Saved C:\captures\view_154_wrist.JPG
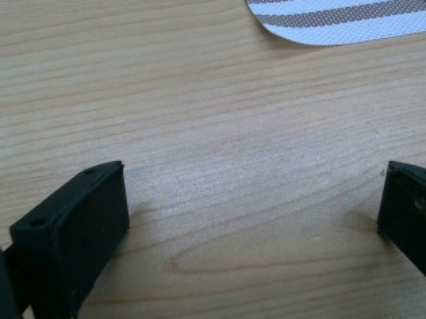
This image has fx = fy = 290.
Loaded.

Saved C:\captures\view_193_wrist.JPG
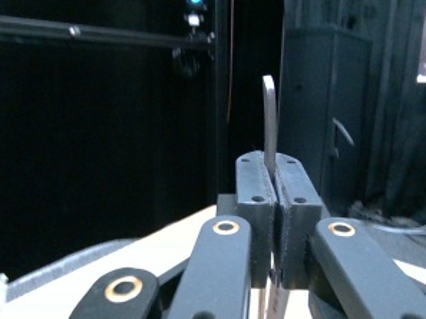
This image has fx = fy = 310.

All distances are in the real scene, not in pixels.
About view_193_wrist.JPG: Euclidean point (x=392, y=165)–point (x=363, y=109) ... 39 cm
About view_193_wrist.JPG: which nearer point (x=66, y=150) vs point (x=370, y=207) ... point (x=66, y=150)
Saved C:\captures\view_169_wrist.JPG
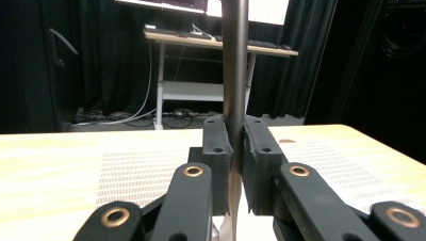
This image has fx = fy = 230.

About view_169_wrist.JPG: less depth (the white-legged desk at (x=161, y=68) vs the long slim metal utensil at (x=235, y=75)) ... the long slim metal utensil
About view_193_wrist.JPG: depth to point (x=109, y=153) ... 128 cm
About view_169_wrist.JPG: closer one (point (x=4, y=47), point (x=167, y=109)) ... point (x=4, y=47)
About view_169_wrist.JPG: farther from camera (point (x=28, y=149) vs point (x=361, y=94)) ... point (x=361, y=94)
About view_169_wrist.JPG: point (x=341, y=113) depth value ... 140 cm
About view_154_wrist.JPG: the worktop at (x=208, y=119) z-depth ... 12 cm
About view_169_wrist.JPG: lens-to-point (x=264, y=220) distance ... 28 cm
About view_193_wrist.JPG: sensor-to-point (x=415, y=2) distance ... 164 cm
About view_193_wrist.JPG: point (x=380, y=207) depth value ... 195 cm
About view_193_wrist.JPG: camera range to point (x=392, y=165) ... 184 cm
